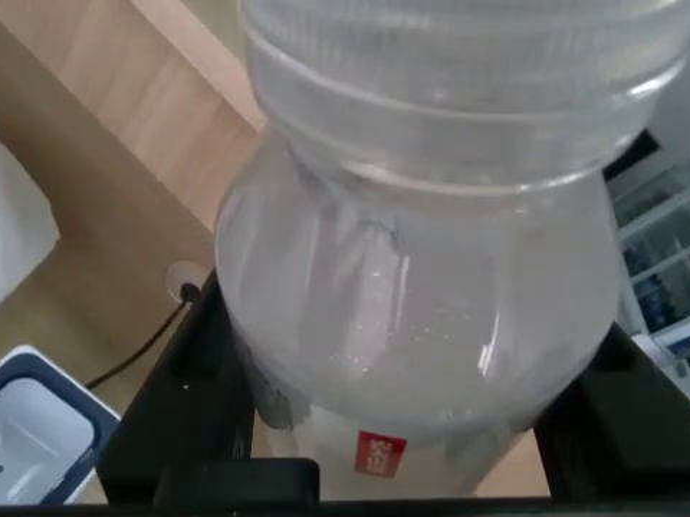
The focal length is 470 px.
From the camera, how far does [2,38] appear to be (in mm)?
502

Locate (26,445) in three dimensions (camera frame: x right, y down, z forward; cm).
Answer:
(-21.7, 12.8, 31.5)

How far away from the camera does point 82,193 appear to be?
47.5 cm

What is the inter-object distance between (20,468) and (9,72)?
40.6cm

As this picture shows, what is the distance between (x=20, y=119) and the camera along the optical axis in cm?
46.7

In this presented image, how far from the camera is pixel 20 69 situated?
0.499 meters

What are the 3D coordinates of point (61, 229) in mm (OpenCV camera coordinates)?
(-267, -28, 435)

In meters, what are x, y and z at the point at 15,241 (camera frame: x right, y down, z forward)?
(-0.267, -0.013, 0.373)

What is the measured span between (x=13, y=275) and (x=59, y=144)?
18.0cm

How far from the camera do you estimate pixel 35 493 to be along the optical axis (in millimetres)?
308

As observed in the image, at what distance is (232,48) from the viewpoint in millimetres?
277

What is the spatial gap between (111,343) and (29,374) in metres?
0.077

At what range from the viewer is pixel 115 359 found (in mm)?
401

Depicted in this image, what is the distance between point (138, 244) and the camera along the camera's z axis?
47.8 cm

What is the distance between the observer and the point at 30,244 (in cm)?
39.1
